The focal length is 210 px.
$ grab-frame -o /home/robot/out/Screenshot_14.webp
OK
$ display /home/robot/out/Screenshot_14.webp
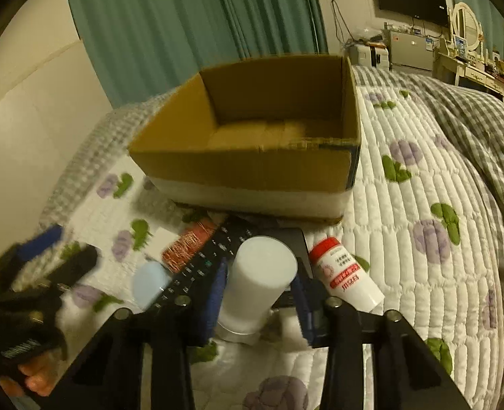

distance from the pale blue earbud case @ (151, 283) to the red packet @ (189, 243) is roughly 2.3 inches
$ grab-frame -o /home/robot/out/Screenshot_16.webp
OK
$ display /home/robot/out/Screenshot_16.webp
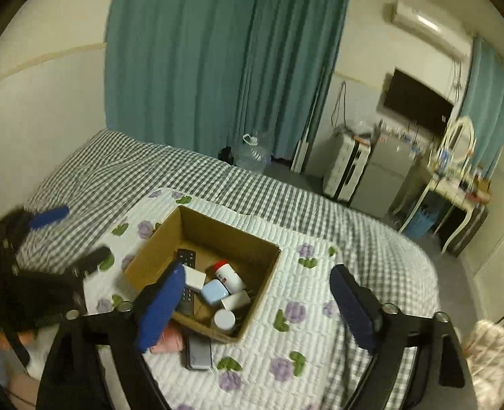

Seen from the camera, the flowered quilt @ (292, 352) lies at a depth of 12.1 inches.
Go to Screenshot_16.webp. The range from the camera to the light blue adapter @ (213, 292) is 14.8 inches.
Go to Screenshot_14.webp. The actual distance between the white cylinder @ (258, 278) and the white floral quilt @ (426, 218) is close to 7.4 inches.
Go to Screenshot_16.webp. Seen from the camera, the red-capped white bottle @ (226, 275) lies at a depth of 15.5 inches.
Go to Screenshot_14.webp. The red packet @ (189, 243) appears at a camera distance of 8.0 inches.
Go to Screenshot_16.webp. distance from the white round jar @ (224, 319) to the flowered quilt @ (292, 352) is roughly 6.1 inches
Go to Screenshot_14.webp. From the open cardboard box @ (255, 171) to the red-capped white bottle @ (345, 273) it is 4.2 inches.
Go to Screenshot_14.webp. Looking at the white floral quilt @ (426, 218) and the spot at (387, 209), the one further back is the spot at (387, 209).
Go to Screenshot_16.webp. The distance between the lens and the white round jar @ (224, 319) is 11.0 inches.
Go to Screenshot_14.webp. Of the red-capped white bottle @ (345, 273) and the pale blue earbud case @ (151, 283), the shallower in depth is the red-capped white bottle.
